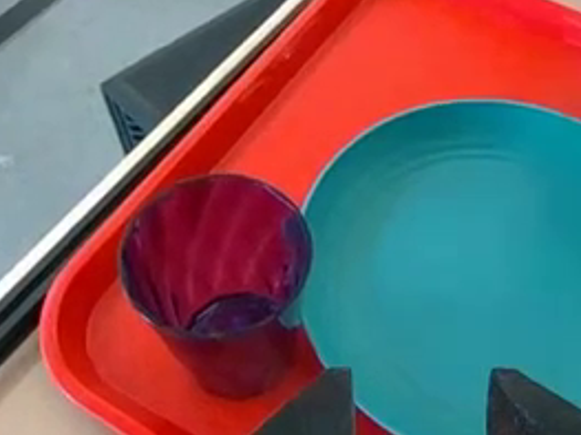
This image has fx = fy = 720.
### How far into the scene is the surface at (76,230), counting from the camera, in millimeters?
Approximately 485 mm.

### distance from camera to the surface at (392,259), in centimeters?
Approximately 45.5 cm.

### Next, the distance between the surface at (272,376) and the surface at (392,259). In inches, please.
Approximately 4.3 in.

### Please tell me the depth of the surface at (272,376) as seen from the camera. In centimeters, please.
Approximately 40.6 cm.

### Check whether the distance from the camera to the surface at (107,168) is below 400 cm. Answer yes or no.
Yes.

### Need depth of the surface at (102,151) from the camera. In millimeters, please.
Approximately 1716 mm.

